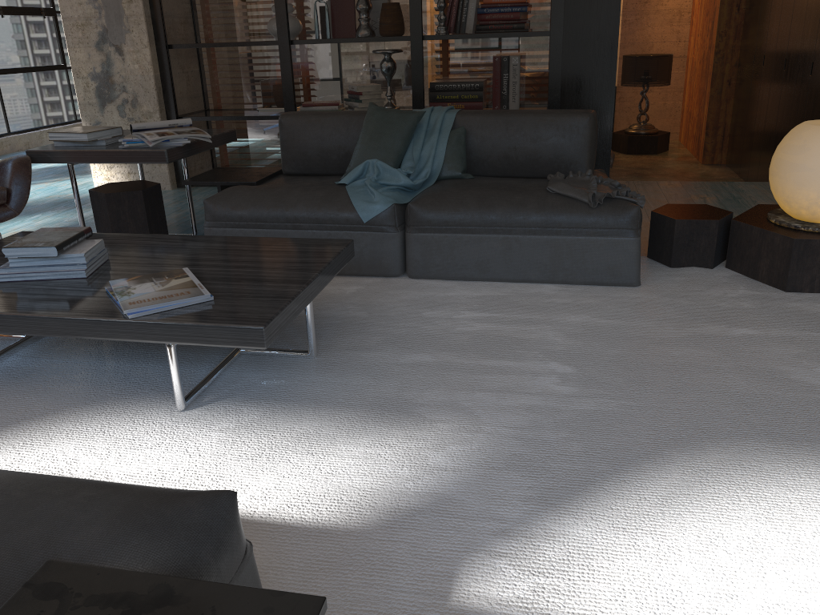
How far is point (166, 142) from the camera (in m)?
3.681
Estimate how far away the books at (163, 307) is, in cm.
224.0
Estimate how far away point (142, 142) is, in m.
3.688
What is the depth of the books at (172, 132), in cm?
367.4
